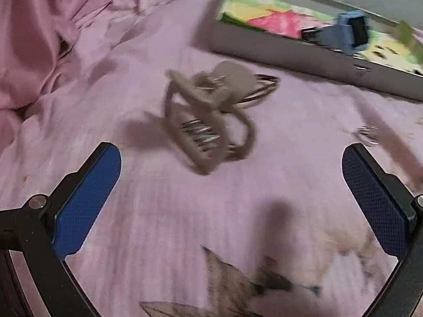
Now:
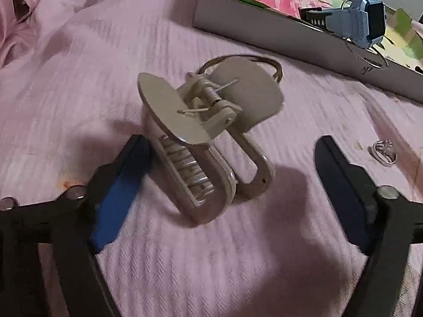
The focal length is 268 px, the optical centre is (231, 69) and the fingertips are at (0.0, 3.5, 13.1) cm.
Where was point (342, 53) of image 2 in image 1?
[335, 63]
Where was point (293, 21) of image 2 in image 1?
[288, 39]
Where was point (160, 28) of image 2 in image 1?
[185, 53]
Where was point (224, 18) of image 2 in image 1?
[235, 43]
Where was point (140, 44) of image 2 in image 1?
[170, 65]
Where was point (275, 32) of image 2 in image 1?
[277, 51]
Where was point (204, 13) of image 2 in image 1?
[219, 40]
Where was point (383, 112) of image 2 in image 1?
[373, 107]
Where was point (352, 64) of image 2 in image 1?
[346, 71]
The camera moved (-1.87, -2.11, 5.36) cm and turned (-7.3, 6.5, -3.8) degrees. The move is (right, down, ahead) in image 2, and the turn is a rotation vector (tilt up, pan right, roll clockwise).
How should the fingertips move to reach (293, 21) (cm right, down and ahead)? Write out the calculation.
Same point in image 1: (288, 39)
Lens distortion: small
With the camera's turn undone = (288, 39) rotated by (7.3, -6.5, 3.8) degrees = (261, 7)
Shift in x = 261 − 293 = -32 px
Pixels from centre = 261 − 231 = 30 px
Depth = (focal length × move right − pixels from centre × move ahead) ÷ shift = (268 × (-1.87) − 30 × 5.36) ÷ (-32) = (-501.16 − 160.8) ÷ (-32) = -661.96 ÷ (-32) = 20.7 cm
Right of the camera = (x − centre x) × depth ÷ focal length = (293 − 231) × 20.7 ÷ 268 = 4.8 cm
Down from the camera = (y − centre y) × depth ÷ focal length = (21 − 69) × 20.7 ÷ 268 = -3.7 cm
From the fingertips = (right, down, depth) − fingertips = (4.8, -3.7, 20.7) − (0.0, 3.5, 13.1) = (4.8, -7.2, 7.6) cm
Is that point where the fingertips would close? no
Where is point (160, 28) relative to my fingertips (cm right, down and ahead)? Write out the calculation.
Same point in image 1: (185, 53)
Lens distortion: too large to triangulate
Depth ≈ 19.9 cm
Right of the camera = (x − centre x) × depth ÷ focal length = (160 − 231) × 19.9 ÷ 268 = -5.3 cm
Down from the camera = (y − centre y) × depth ÷ focal length = (28 − 69) × 19.9 ÷ 268 = -3.0 cm
From the fingertips = (right, down, depth) − fingertips = (-5.3, -3.0, 19.9) − (0.0, 3.5, 13.1) = (-5.3, -6.5, 6.8) cm
Is that point where the fingertips would close? no
